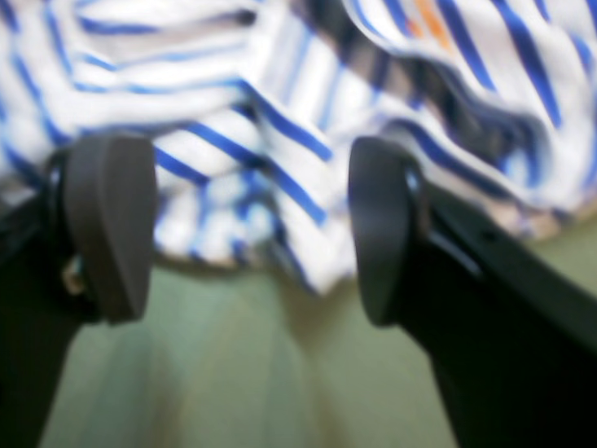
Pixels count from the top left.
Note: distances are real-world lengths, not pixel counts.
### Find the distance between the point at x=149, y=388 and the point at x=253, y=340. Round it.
2 inches.

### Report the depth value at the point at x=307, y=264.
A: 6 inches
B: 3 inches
A: 6 inches

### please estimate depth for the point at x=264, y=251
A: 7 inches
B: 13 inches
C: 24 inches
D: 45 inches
A: 7 inches

